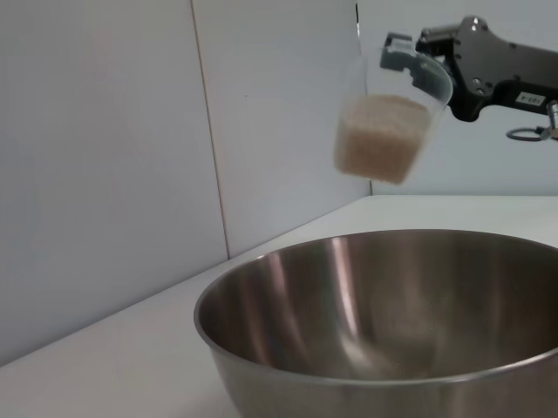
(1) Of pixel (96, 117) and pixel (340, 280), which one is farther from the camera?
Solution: I'd go with pixel (96, 117).
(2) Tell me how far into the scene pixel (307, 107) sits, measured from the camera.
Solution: I'd estimate 82.2 centimetres.
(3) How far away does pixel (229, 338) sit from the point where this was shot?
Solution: Roughly 33.5 centimetres from the viewpoint.
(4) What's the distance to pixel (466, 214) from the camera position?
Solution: About 75.8 centimetres.
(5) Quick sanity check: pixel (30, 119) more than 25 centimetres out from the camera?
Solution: Yes
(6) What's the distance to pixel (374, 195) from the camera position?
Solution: It's roughly 97.5 centimetres from the lens.
